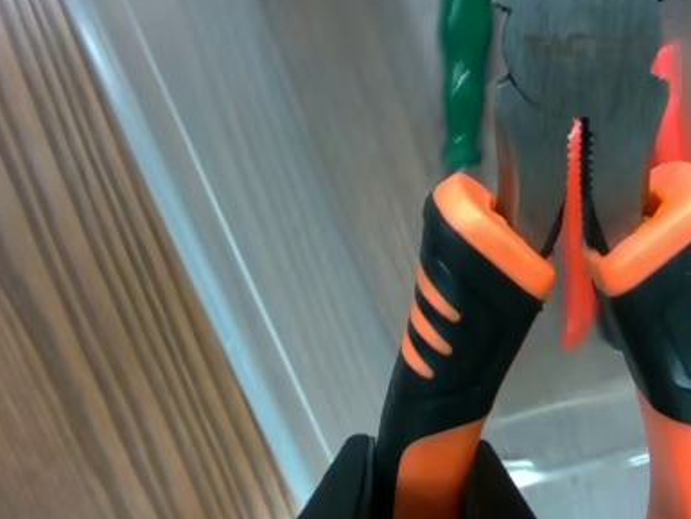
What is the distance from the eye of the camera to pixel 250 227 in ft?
0.809

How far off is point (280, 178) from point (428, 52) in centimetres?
7.6

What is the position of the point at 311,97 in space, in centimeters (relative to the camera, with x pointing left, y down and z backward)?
(1.3, -6.4, -23.1)

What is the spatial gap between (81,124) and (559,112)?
23.5cm

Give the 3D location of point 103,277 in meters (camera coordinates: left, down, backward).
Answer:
(0.103, 0.008, -0.265)

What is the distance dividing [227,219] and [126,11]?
0.296 ft

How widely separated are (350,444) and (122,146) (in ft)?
0.657

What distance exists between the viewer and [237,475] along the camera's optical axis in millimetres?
271

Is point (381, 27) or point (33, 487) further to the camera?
point (33, 487)

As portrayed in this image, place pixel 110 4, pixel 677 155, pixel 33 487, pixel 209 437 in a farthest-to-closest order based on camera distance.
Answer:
pixel 33 487
pixel 209 437
pixel 110 4
pixel 677 155

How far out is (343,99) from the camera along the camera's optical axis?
0.229 m

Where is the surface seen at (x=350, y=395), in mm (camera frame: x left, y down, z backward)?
(-3, 58, -252)

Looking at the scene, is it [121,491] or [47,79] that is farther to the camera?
[121,491]

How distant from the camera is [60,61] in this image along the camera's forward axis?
0.250m

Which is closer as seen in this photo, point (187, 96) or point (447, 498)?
point (447, 498)

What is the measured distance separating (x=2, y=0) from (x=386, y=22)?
0.511 ft

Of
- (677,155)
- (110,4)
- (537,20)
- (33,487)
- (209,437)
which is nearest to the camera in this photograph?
(537,20)

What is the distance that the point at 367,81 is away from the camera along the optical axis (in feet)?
0.741

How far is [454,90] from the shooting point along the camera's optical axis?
21.7 cm

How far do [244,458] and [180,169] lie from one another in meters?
0.130

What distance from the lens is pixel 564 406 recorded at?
235mm

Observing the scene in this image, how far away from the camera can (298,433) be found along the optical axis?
0.261 metres

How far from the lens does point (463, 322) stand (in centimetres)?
6.4
